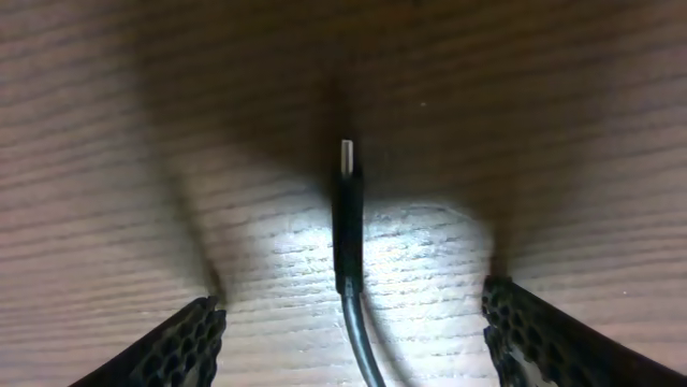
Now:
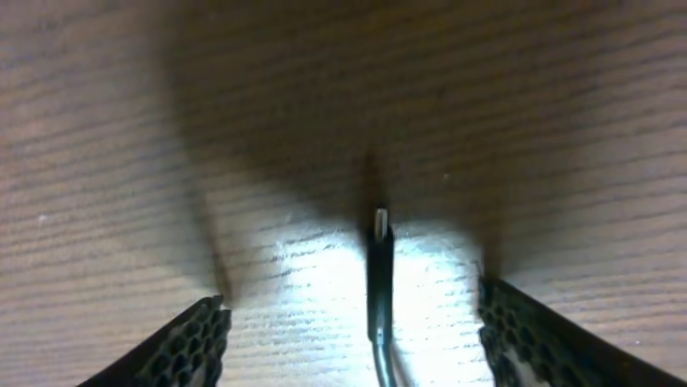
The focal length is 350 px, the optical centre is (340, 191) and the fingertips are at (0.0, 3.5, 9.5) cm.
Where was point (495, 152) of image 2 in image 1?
[480, 74]
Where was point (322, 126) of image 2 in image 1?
[279, 41]
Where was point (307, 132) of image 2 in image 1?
[262, 49]
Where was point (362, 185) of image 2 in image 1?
[327, 116]
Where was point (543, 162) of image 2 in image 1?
[539, 85]
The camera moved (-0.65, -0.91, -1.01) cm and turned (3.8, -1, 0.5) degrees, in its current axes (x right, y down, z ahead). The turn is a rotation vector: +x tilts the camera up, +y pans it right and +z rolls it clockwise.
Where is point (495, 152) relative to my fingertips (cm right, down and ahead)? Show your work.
Same point in image 1: (480, 74)
Lens distortion: small
With the camera's turn undone = (480, 74) rotated by (-3.8, 1, -0.5) degrees = (483, 97)
Disparity in y = 97 - 152 = -55 px
Pixels from centre = 97 - 191 = -94 px
Depth = (focal length * move down - pixels from centre * move ahead) / disparity = (350 * (-0.91) - (-94) * (-1.01)) / (-55) = (-318.5 - 94.94) / (-55) = -413.44 / (-55) = 7.5 cm
Right of the camera = (x - centre x) * depth / focal length = (495 - 340) * 7.5 / 350 = 3.3 cm
Down from the camera = (y - centre y) * depth / focal length = (152 - 191) * 7.5 / 350 = -0.8 cm
From the fingertips = (right, down, depth) - fingertips = (3.3, -0.8, 7.5) - (0.0, 3.5, 9.5) = (3.3, -4.3, -2.0) cm
Between the fingers? no
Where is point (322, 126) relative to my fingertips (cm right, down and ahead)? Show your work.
Same point in image 1: (279, 41)
Lens distortion: small
With the camera's turn undone = (279, 41) rotated by (-3.8, 1, -0.5) degrees = (286, 69)
Disparity in y = 69 - 126 = -57 px
Pixels from centre = 69 - 191 = -122 px
Depth = (focal length * move down - pixels from centre * move ahead) / disparity = (350 * (-0.91) - (-122) * (-1.01)) / (-57) = (-318.5 - 123.22) / (-57) = -441.72 / (-57) = 7.7 cm
Right of the camera = (x - centre x) * depth / focal length = (322 - 340) * 7.7 / 350 = -0.4 cm
Down from the camera = (y - centre y) * depth / focal length = (126 - 191) * 7.7 / 350 = -1.4 cm
From the fingertips = (right, down, depth) - fingertips = (-0.4, -1.4, 7.7) - (0.0, 3.5, 9.5) = (-0.4, -4.9, -1.8) cm
Between the fingers? no
